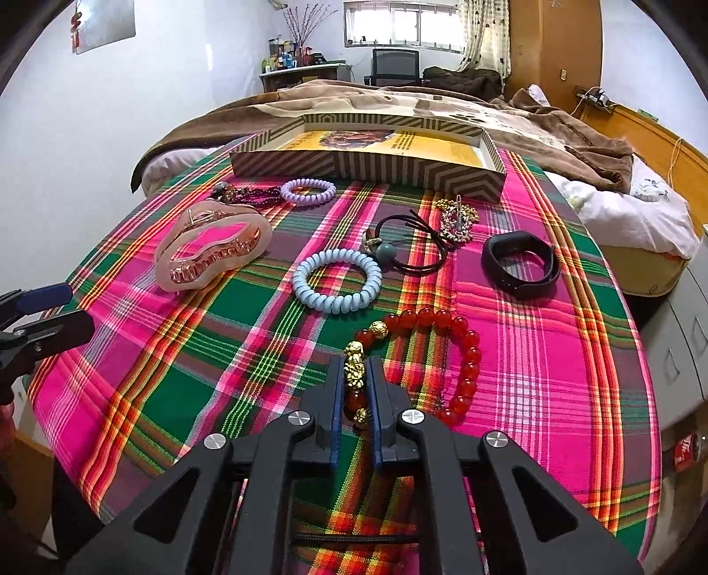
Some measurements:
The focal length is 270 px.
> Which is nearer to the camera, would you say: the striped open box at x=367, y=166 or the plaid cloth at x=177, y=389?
the plaid cloth
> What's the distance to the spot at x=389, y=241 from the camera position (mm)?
198 mm
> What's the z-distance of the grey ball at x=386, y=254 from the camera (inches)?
6.9 in
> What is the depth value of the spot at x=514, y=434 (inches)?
3.9 in
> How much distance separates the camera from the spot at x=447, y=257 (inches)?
7.2 in
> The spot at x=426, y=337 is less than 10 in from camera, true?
yes
